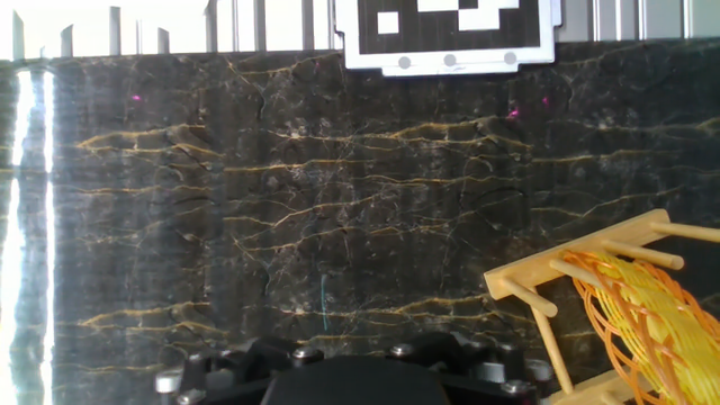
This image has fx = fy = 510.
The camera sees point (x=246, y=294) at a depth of 0.423 m.
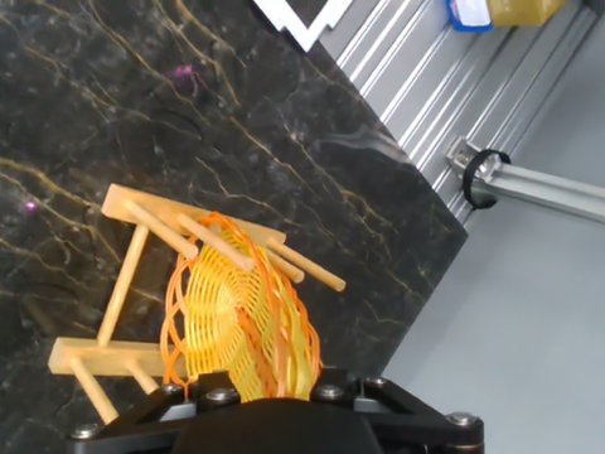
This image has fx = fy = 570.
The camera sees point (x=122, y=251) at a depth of 0.410 m.
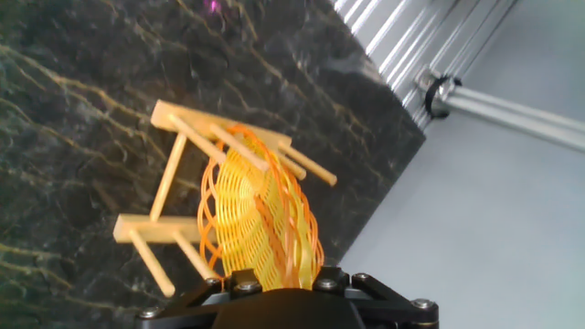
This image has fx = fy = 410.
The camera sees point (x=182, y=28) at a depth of 0.355 m.
